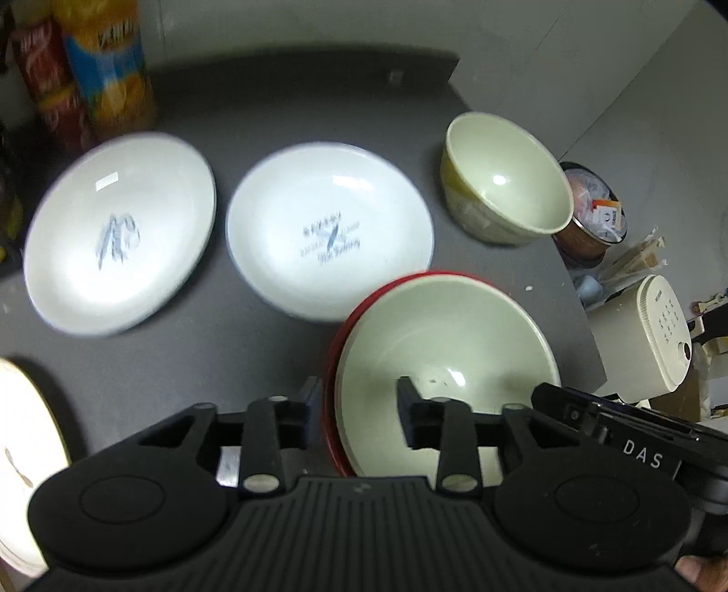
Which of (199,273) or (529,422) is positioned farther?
(199,273)

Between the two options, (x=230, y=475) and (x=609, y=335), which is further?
(x=609, y=335)

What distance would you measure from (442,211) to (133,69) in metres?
0.350

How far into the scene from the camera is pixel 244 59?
0.311m

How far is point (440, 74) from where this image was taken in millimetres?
418

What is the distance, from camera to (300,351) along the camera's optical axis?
0.845 feet

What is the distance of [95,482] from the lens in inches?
1.87

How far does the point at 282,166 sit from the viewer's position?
0.278 m

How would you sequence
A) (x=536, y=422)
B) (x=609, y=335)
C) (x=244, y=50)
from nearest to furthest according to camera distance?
1. (x=536, y=422)
2. (x=244, y=50)
3. (x=609, y=335)

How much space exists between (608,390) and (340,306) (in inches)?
20.47

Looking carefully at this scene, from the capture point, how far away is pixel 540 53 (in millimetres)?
411

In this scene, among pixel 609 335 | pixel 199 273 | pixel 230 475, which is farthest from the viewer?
pixel 609 335

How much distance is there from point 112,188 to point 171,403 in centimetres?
21.3

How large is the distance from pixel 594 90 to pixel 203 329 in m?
0.877

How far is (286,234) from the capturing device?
280 mm

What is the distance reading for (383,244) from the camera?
295 millimetres

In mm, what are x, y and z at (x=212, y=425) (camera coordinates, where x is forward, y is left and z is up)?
(85, 41, -33)

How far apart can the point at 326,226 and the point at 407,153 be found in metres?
0.145

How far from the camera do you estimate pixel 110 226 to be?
0.811ft

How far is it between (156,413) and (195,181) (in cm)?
19.2

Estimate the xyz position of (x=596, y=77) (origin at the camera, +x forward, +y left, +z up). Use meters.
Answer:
(0.474, -0.514, 0.496)

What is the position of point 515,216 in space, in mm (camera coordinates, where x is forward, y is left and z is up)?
(349, -178, 102)

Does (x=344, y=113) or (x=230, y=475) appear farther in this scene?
(x=344, y=113)
